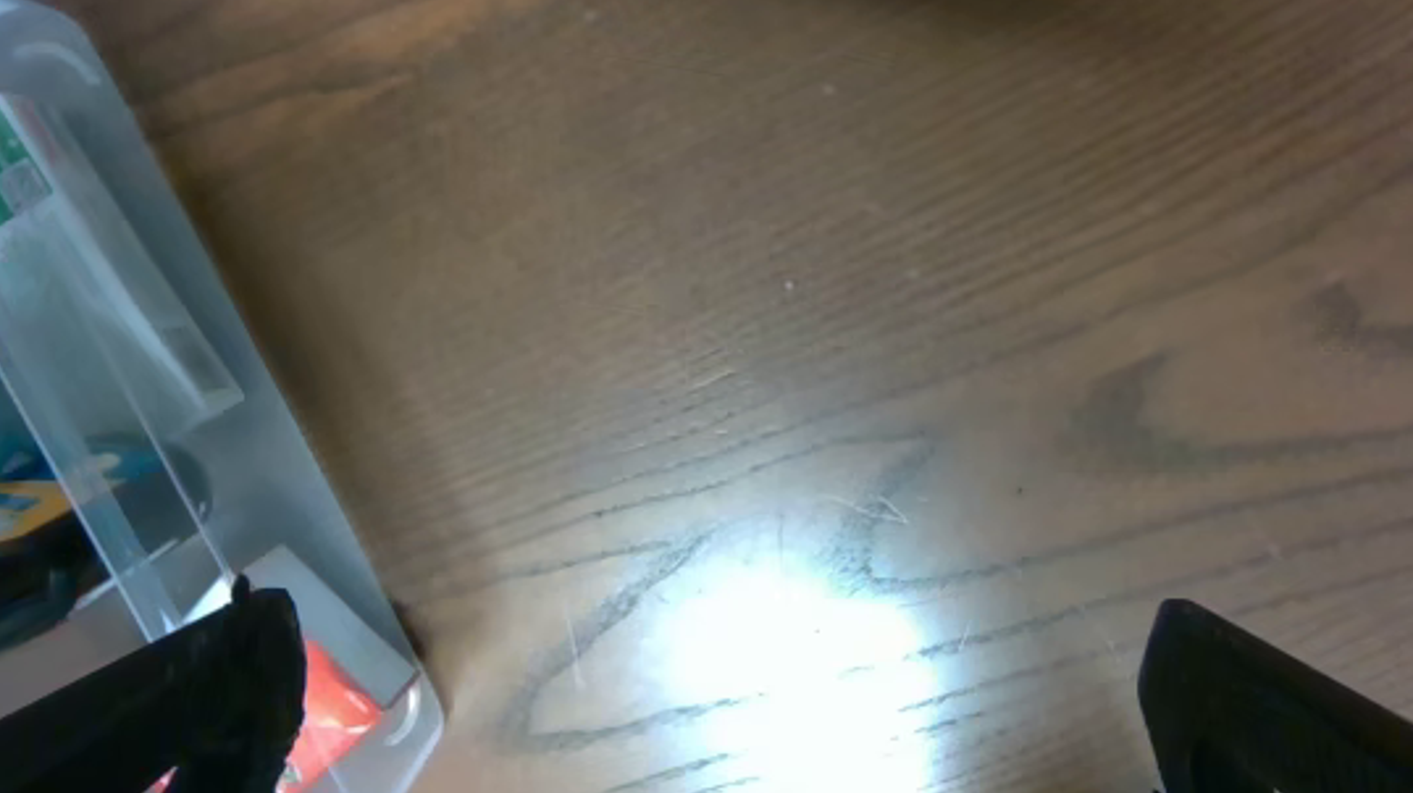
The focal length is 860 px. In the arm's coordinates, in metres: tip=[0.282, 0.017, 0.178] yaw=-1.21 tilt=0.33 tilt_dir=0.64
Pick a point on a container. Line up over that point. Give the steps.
Container: at (30, 190)
Spot straight below the gripper: (778, 396)
Gap right in the image ≈ -0.238 m
Gap up in the image ≈ 0.067 m
Image right, in the arm's axes = (cos(yaw), sin(yaw)) = (cos(-1.21), sin(-1.21)) = (0.353, -0.936)
Image up, in the arm's axes = (-sin(yaw), cos(yaw)) = (0.936, 0.353)
Move = gap right × image right + gap up × image up = -0.238 × (0.353, -0.936) + 0.067 × (0.936, 0.353) = (-0.021, 0.246) m
New position = tip + move = (0.282, 0.017) + (-0.021, 0.246) = (0.261, 0.263) m
Length of the move = √((-0.021)² + 0.246²) = 0.247 m
Lined up already (within 0.02 m)? 0.247 ≥ 0.02, so no
